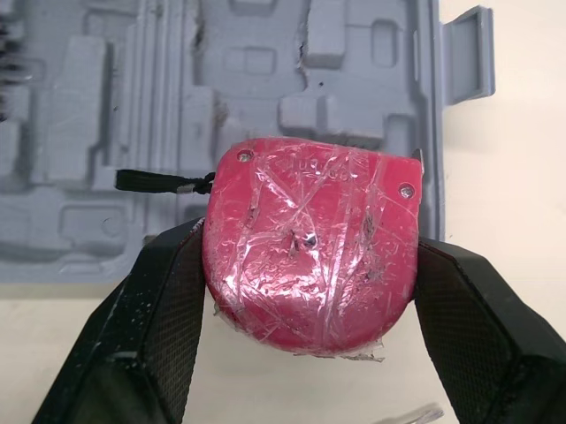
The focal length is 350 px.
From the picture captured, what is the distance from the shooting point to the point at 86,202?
0.141 m

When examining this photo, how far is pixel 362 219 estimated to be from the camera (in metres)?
0.090

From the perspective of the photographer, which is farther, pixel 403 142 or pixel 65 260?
pixel 403 142

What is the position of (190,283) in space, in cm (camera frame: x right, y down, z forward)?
(-2.3, 1.8, 8.5)

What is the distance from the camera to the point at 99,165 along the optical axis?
138 mm

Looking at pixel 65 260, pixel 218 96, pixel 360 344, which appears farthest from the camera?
pixel 218 96

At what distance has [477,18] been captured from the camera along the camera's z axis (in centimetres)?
14.5

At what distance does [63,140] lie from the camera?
0.445ft

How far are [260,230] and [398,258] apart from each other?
0.119 feet

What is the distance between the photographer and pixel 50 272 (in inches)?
5.02

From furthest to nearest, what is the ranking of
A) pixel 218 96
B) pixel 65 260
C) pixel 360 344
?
1. pixel 218 96
2. pixel 65 260
3. pixel 360 344

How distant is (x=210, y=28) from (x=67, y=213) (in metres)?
0.102

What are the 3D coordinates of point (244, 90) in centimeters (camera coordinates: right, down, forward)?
(-1.7, -5.5, 15.5)

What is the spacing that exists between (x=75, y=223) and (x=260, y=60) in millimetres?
107

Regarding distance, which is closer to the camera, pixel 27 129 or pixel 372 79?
pixel 27 129

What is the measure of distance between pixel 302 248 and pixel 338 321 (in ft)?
0.064

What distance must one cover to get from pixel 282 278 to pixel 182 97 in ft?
0.329

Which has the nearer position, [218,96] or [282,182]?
[282,182]

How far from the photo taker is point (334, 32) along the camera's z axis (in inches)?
6.20

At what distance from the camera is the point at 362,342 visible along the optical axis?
0.273 ft

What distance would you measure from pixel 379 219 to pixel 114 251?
101 mm

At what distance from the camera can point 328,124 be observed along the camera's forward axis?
0.496ft

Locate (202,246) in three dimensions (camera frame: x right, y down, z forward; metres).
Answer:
(-0.021, 0.009, 0.091)
